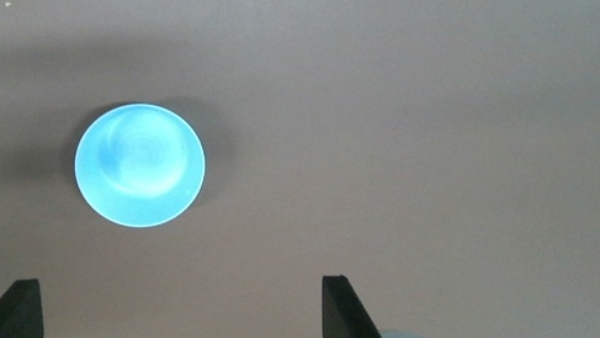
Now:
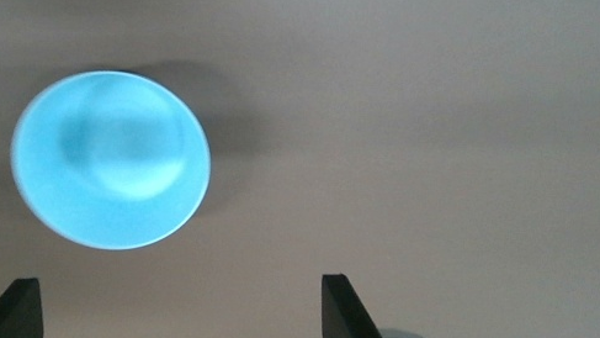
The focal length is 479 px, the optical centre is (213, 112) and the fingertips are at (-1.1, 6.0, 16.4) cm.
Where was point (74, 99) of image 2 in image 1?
[110, 126]
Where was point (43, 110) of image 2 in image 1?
[91, 134]
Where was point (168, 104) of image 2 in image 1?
[175, 124]
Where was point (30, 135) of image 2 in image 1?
[82, 150]
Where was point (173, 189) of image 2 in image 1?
[177, 185]
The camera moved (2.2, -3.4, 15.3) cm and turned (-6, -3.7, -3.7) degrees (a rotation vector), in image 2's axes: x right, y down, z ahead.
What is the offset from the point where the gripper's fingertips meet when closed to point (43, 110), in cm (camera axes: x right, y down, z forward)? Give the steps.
Match in image 1: (91, 134)
Lens distortion: small
Without the rotation = (91, 134) rotated by (6, 3.7, 3.7) degrees = (124, 77)
Disparity in x = 124 - 43 = 81 px
Pixels from centre = 124 - 213 = -89 px
Depth = (focal length * move right - pixels from centre * move ahead) / disparity = (479 * 2.2 - (-89) * 15.3) / 81 = (1053.8 - (-1361.7)) / 81 = 2415.5 / 81 = 29.8 cm
Right of the camera = (x - centre x) * depth / focal length = (43 - 213) * 29.8 / 479 = -10.6 cm
Down from the camera = (y - centre y) * depth / focal length = (110 - 112) * 29.8 / 479 = -0.1 cm
From the fingertips = (right, down, depth) - fingertips = (-10.6, -0.1, 29.8) - (-1.1, 6.0, 16.4) = (-9.5, -6.1, 13.4) cm
Between the fingers? no
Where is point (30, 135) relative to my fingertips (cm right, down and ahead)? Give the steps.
Match in image 1: (82, 150)
Lens distortion: small
Without the rotation = (82, 150) rotated by (6, 3.7, 3.7) degrees = (114, 92)
Disparity in x = 114 - 30 = 84 px
Pixels from centre = 114 - 213 = -99 px
Depth = (focal length * move right - pixels from centre * move ahead) / disparity = (479 * 2.2 - (-99) * 15.3) / 84 = (1053.8 - (-1514.7)) / 84 = 2568.5 / 84 = 30.6 cm
Right of the camera: about -11.8 cm
Down from the camera: about 1.4 cm
From the fingertips = (right, down, depth) - fingertips = (-11.8, 1.4, 30.6) - (-1.1, 6.0, 16.4) = (-10.7, -4.6, 14.2) cm
Between the fingers? no
